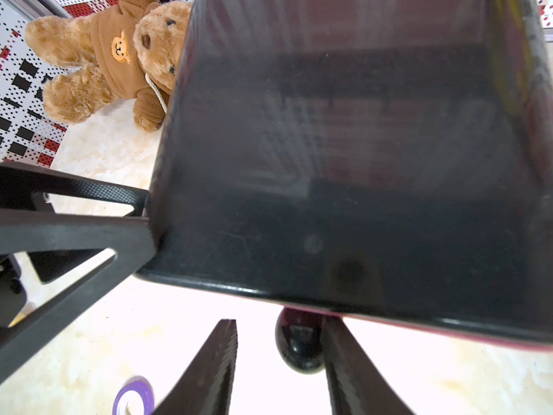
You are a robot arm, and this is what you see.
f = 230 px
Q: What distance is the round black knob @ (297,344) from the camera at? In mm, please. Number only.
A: 109
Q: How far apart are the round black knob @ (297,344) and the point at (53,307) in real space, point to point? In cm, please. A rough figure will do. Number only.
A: 10
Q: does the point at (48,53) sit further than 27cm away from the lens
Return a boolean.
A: True
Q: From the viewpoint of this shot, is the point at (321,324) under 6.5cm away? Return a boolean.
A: False
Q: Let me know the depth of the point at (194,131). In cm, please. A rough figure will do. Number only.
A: 12
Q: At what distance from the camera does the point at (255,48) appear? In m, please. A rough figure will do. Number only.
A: 0.13
